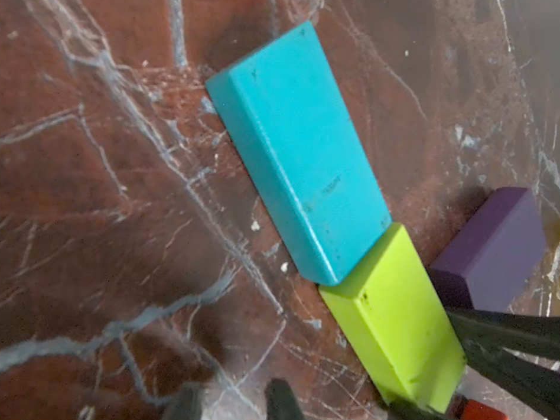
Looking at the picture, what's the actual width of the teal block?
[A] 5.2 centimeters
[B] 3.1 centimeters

[B]

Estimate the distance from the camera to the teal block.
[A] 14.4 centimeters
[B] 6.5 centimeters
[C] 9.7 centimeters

[C]

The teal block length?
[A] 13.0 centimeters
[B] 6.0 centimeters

[B]

